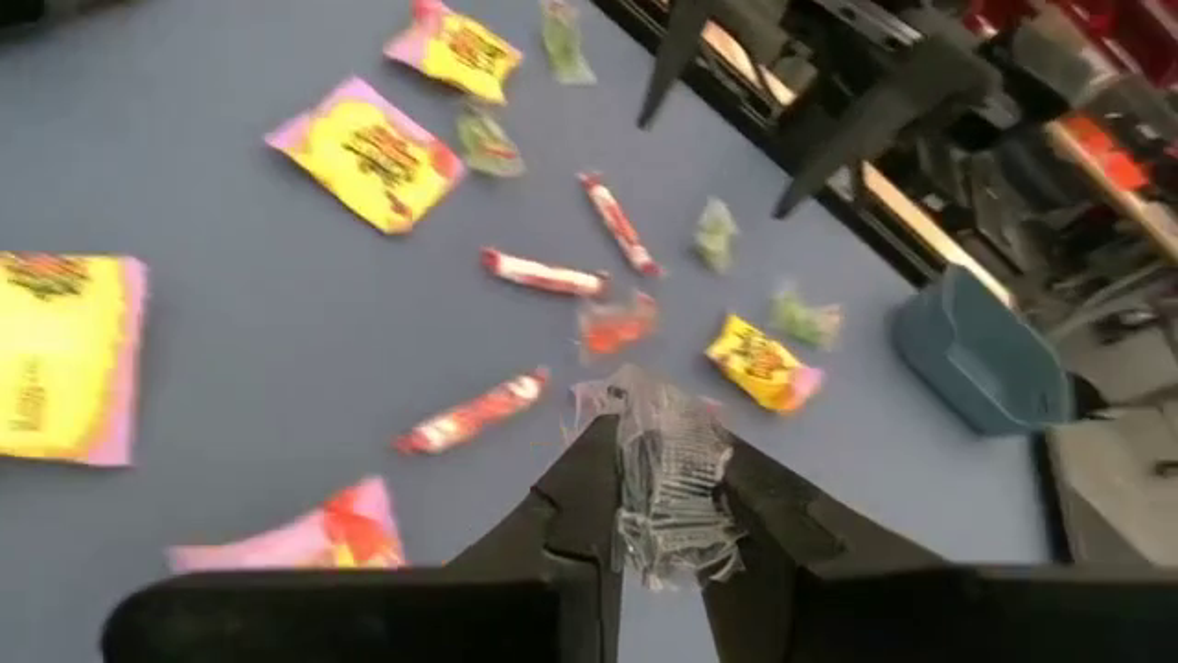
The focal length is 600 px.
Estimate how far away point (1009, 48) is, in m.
0.20
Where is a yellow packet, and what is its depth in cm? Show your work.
Pixel: (755, 360)
Endpoints: (716, 338), (806, 398)
Size in the image = √((806 − 716)² + (398 − 338)²) = 108 px
Actual size ≈ 7.2 cm
Distance from the camera = focal length × actual size ÷ size in the image = 600 × 7.2 ÷ 108 = 40.0 cm
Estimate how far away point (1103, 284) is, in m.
3.38
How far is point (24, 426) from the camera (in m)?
0.18
